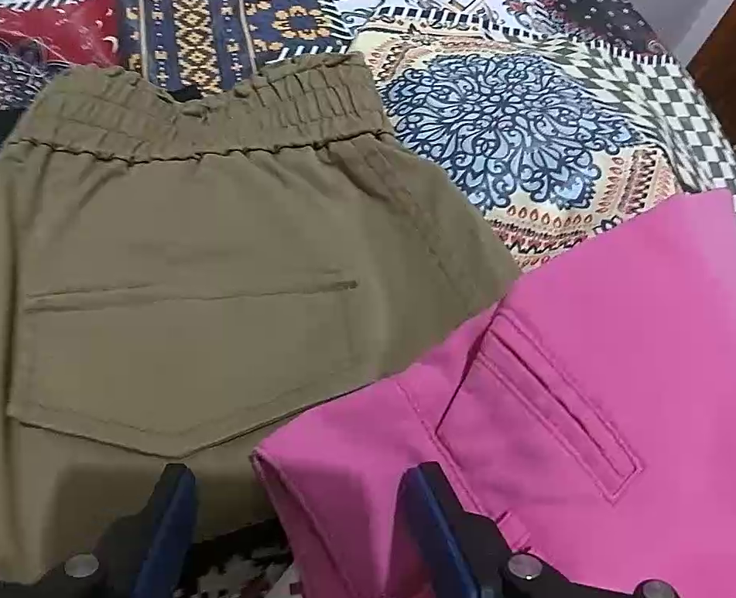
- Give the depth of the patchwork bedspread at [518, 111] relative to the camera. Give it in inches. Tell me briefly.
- It's roughly 8.3 inches from the lens.
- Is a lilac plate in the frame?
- No.
